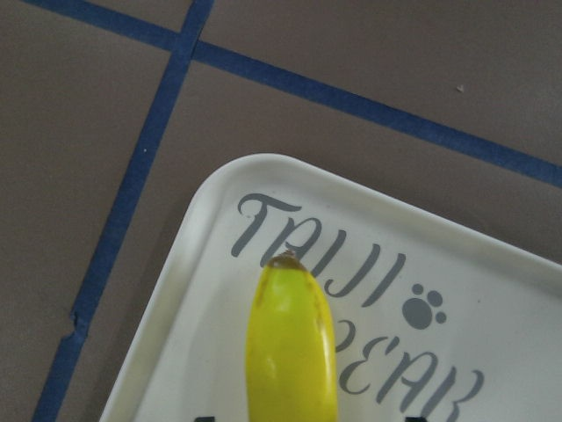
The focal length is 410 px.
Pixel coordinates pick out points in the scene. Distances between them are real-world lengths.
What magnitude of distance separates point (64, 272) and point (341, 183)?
5.03 inches

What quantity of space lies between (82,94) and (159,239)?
7.5 cm

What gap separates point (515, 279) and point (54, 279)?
0.20m

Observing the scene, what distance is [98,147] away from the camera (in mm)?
184

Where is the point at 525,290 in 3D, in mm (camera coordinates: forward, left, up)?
(181, -109, -34)

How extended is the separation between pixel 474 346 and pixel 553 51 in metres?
0.14

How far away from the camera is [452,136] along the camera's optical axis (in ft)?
0.62

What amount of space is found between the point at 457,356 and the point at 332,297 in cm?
6.0

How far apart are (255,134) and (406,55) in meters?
0.08

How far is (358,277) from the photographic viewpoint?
0.18 meters

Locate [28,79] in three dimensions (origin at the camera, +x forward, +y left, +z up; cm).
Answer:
(18.6, 11.6, 6.1)

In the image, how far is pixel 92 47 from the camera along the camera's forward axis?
188 mm

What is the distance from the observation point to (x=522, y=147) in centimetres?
18.8

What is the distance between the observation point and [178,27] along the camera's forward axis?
18.9 cm

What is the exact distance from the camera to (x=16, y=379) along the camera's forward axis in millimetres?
176

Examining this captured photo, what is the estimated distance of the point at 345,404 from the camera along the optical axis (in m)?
0.18

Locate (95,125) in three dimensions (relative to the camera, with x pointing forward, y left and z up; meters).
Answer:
(0.185, 0.084, 0.040)

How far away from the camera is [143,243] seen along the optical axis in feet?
0.59
